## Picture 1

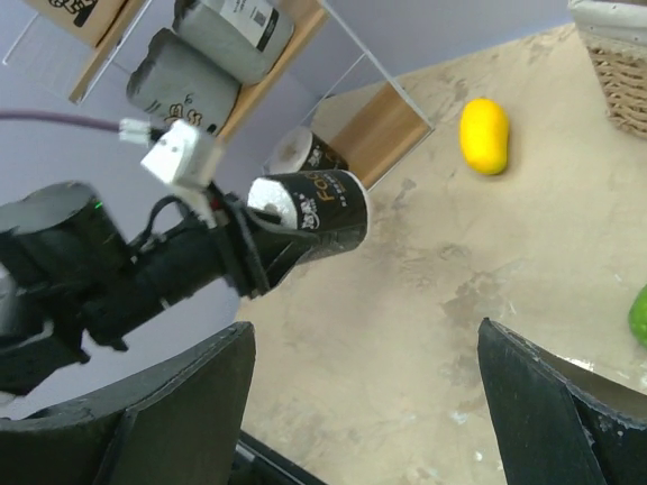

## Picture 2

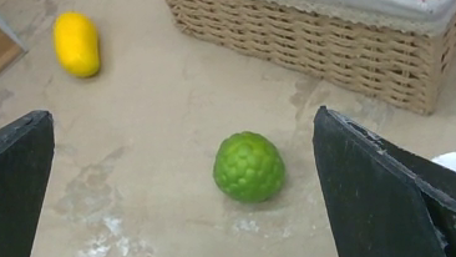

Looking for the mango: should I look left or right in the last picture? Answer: Left
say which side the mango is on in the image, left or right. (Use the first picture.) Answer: Right
